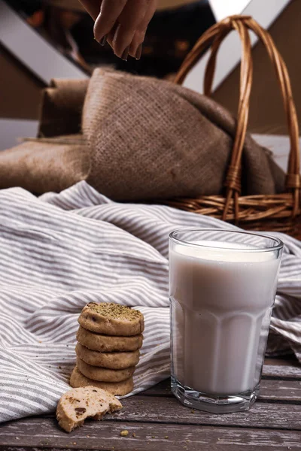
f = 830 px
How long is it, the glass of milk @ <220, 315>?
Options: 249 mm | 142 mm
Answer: 142 mm
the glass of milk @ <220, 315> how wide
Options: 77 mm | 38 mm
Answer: 77 mm
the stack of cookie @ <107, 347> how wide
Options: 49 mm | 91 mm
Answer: 49 mm
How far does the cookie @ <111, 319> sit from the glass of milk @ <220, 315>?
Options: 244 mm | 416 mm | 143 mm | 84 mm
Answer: 84 mm
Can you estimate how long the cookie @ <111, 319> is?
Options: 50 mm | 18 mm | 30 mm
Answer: 50 mm
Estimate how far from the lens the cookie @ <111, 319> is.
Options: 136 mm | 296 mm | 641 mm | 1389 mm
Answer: 641 mm
